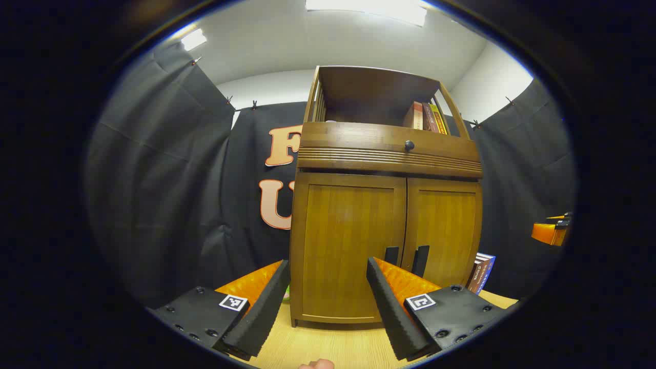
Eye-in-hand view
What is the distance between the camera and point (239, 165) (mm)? About 1037 millimetres.
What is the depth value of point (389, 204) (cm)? About 38.8 centimetres.
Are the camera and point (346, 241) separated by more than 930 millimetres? Nope.
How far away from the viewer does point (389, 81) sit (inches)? About 23.3 inches.
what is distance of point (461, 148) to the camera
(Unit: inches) About 14.7 inches.
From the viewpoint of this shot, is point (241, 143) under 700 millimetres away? Nope.
